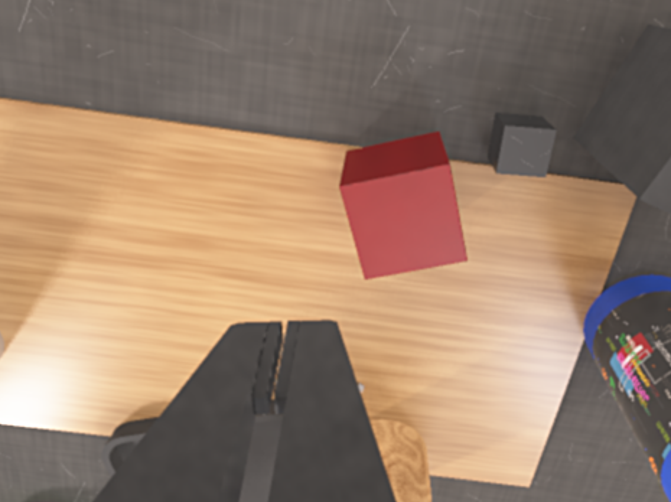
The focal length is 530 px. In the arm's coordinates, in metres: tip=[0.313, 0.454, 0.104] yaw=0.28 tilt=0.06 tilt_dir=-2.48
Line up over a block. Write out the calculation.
Block: pixel (521, 144)
Going straight down, the gripper lands at: (346, 102)
Gap right in the image: about 0.080 m
Gap up in the image: about -0.015 m
Image right, in the arm's axes = (cos(yaw), sin(yaw)) = (cos(0.28), sin(0.28)) = (0.961, 0.276)
Image up, in the arm's axes = (-sin(yaw), cos(yaw)) = (-0.276, 0.961)
Move = gap right * image right + gap up * image up = 0.080 * (0.961, 0.276) + (-0.015) * (-0.276, 0.961) = (0.081, 0.008) m
New position = tip + move = (0.313, 0.454) + (0.081, 0.008) = (0.394, 0.462) m
Distance to move = sqrt(0.081^2 + 0.008^2) = 0.081 m
Lined up to begin with (within 0.02 m)? 0.081 >= 0.02, so no
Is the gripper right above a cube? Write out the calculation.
Cube: pixel (401, 207)
Going straight down, the gripper lands at: (346, 102)
Gap right in the image: about 0.026 m
Gap up in the image: about -0.033 m
Image right, in the arm's axes = (cos(yaw), sin(yaw)) = (cos(0.28), sin(0.28)) = (0.961, 0.276)
Image up, in the arm's axes = (-sin(yaw), cos(yaw)) = (-0.276, 0.961)
Move = gap right * image right + gap up * image up = 0.026 * (0.961, 0.276) + (-0.033) * (-0.276, 0.961) = (0.034, -0.025) m
New position = tip + move = (0.313, 0.454) + (0.034, -0.025) = (0.347, 0.429) m
Distance to move = sqrt(0.034^2 + (-0.025)^2) = 0.042 m
Lined up (within 0.02 m)? 0.042 >= 0.02, so no
